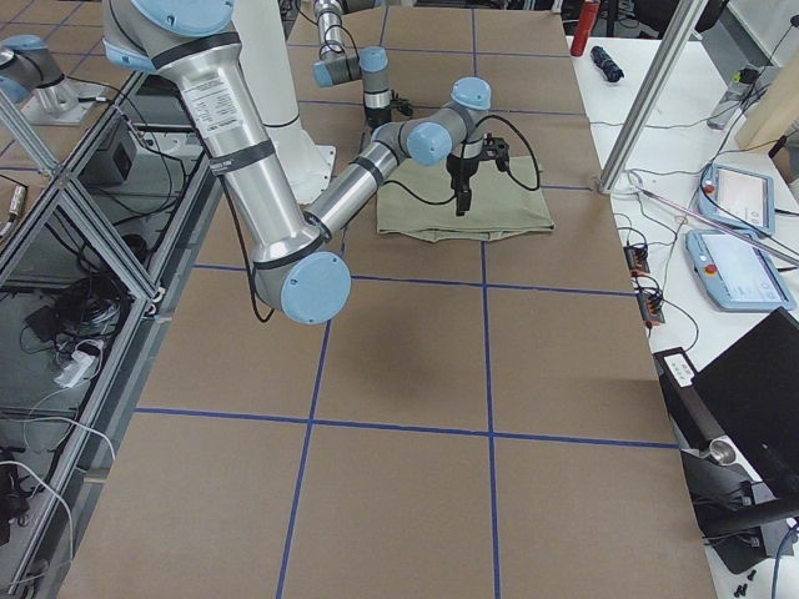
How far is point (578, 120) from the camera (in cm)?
165.5
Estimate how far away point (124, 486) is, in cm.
94.7
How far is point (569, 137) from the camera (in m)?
1.614
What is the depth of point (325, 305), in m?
0.724
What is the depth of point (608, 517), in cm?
91.3
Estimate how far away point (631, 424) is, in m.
1.020
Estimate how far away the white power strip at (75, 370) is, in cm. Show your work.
Endpoints: (64, 387), (86, 354)
Physical size ≈ 16.0 cm
Apparent size = √((86 - 64)² + (387 - 354)²) = 40 px
Focal length ≈ 460 px
Depth = focal length × physical size / apparent size = 460 × 16.0 / 40 = 184.0 cm
